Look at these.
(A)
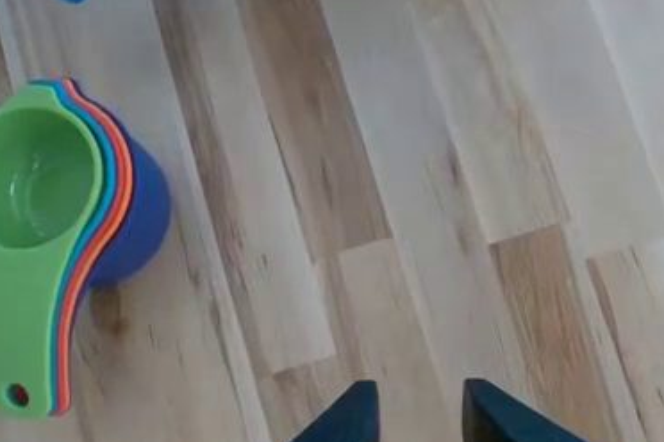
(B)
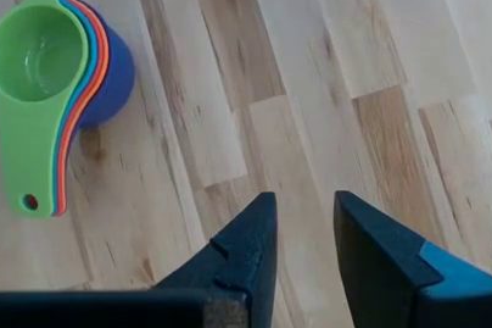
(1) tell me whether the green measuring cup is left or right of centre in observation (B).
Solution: left
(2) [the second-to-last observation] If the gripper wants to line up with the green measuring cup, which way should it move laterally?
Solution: left
